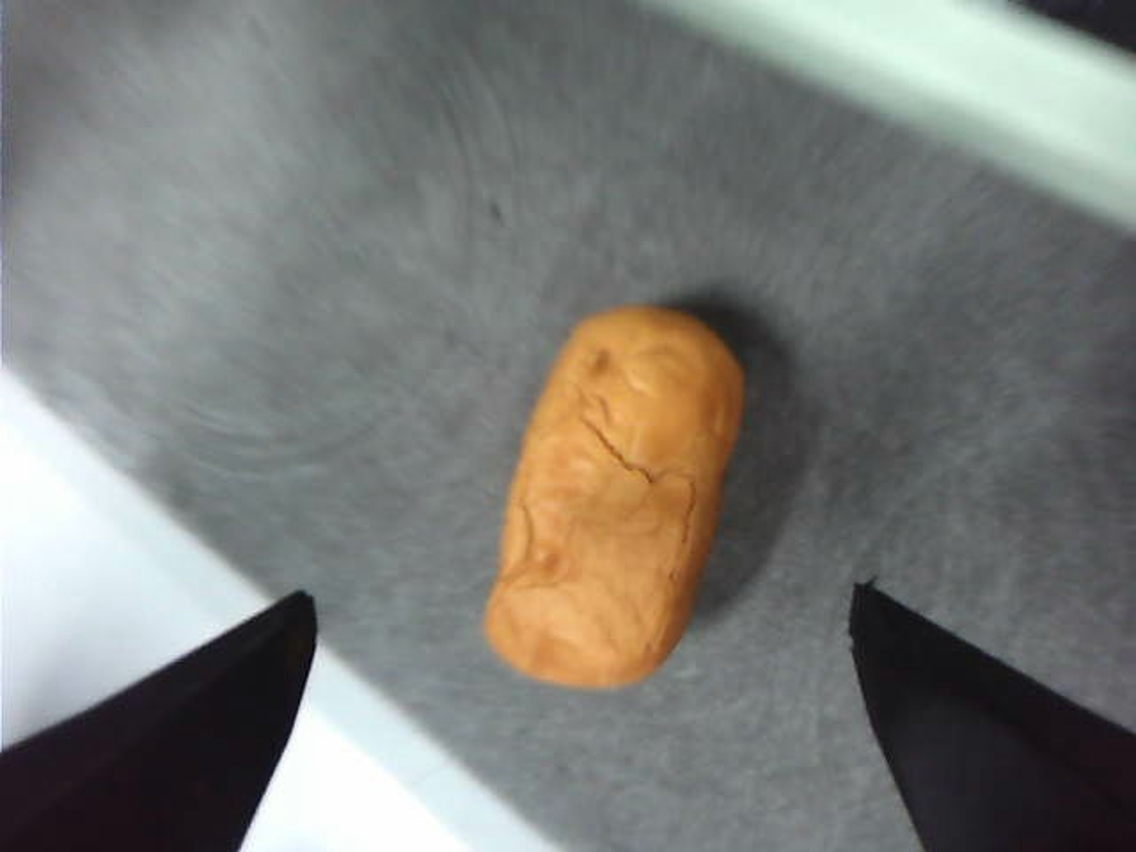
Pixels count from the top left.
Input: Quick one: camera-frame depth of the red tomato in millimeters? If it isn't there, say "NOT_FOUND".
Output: NOT_FOUND
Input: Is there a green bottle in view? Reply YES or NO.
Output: NO
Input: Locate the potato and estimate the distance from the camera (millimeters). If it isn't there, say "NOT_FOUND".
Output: 616,496, 172 millimetres
